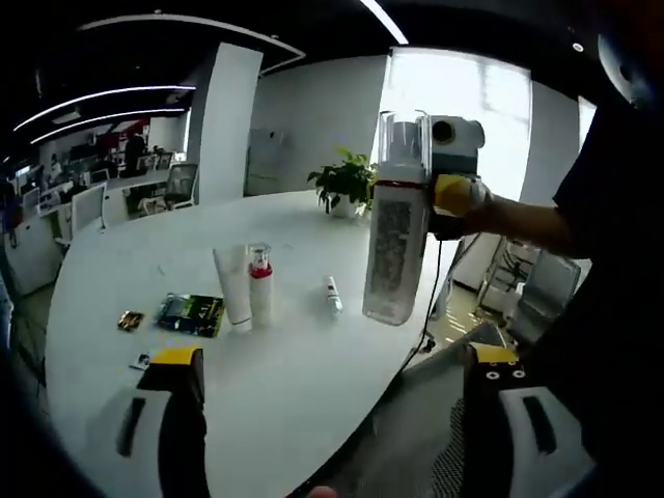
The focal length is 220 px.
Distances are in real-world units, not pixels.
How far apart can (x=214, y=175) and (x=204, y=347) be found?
2812mm

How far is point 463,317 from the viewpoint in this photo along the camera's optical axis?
5.665ft

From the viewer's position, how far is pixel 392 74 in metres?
1.988

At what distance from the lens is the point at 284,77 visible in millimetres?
2728

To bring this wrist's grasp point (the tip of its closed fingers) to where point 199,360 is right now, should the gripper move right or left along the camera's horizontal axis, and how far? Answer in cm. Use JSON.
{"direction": "left", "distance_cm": 7.0}

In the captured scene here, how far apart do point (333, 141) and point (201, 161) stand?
174.1cm

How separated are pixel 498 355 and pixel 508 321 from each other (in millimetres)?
1558

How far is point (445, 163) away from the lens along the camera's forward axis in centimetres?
19.0

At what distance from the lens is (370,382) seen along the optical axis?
318 millimetres

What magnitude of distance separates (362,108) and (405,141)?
2805 millimetres

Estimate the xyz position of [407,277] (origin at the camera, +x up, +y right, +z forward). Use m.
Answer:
(-0.014, 0.036, 0.108)

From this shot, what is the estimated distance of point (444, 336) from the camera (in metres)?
1.498

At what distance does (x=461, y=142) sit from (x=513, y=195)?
2315 millimetres

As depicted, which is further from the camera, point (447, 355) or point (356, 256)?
point (356, 256)

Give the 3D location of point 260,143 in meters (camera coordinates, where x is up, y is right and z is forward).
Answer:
(1.795, -1.279, 3.262)

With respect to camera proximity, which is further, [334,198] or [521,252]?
[521,252]

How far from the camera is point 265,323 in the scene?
1.289 feet

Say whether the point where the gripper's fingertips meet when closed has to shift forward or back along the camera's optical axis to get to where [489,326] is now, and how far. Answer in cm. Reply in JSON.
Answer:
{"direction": "forward", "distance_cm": 10.3}

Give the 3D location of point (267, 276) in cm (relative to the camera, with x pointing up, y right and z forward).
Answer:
(-4.6, -11.6, 35.3)

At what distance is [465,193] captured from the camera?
108 mm

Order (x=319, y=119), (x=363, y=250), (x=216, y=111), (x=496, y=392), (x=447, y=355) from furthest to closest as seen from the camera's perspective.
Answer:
1. (x=319, y=119)
2. (x=216, y=111)
3. (x=363, y=250)
4. (x=447, y=355)
5. (x=496, y=392)

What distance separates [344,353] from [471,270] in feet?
7.648

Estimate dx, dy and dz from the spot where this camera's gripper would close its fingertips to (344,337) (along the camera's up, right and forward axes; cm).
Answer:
(-12.4, 2.0, 28.3)

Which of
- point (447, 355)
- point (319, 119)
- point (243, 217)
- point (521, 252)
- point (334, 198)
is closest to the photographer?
point (447, 355)

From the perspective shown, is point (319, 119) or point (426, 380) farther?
point (319, 119)

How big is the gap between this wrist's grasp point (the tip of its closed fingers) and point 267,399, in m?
0.241

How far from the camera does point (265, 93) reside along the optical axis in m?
3.021
